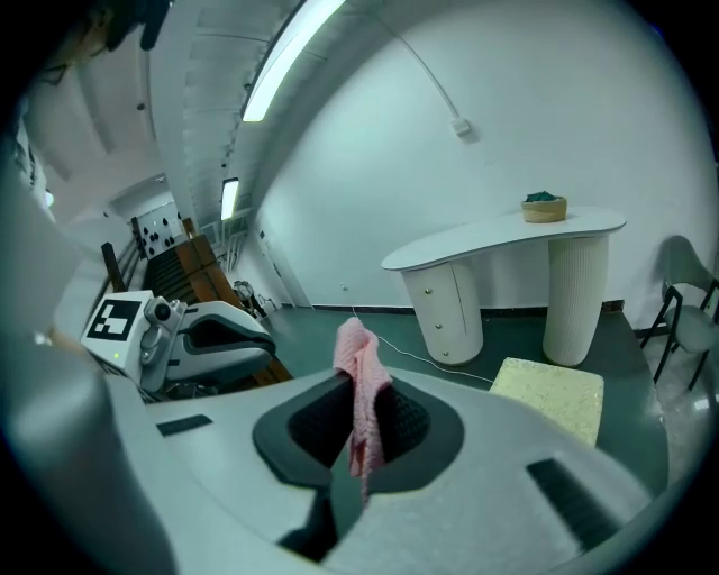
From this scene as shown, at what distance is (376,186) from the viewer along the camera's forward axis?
1277 mm

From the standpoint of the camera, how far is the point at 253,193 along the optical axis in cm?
274.2

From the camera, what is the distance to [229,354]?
0.379ft

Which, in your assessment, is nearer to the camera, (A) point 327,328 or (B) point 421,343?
(B) point 421,343

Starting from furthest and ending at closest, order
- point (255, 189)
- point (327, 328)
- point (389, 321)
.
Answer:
1. point (255, 189)
2. point (327, 328)
3. point (389, 321)

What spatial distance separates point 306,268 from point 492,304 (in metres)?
2.526

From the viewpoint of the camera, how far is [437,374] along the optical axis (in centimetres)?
96.6

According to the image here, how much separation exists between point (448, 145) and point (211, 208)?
3.718 metres

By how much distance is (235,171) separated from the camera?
1.929 m

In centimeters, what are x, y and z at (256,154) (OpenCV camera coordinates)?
(-149.2, -184.6, 185.8)

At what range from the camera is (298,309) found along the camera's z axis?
3.759 m

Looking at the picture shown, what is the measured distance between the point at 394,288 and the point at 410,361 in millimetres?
743

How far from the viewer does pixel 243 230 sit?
377.4 cm

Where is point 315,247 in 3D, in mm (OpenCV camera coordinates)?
(-625, -483, 2254)

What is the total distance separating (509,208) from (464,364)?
101.5 cm

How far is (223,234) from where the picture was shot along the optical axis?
10.710 ft

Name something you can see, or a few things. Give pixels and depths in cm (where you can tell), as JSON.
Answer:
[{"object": "white worktop", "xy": [504, 238], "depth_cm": 52.6}, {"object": "pink cloth", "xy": [356, 363], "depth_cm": 10.2}, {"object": "small bowl", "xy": [544, 208]}, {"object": "cushioned seat", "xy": [552, 395]}]

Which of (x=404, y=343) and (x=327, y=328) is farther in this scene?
(x=327, y=328)
